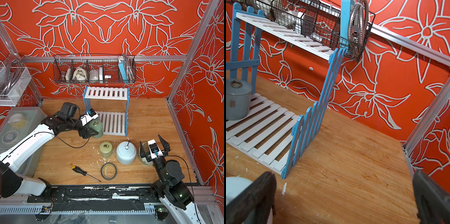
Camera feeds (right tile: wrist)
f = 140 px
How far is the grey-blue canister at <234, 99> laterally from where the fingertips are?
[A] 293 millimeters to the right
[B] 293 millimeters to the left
B
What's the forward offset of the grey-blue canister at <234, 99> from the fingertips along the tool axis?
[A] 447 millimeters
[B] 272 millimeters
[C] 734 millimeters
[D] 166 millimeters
B
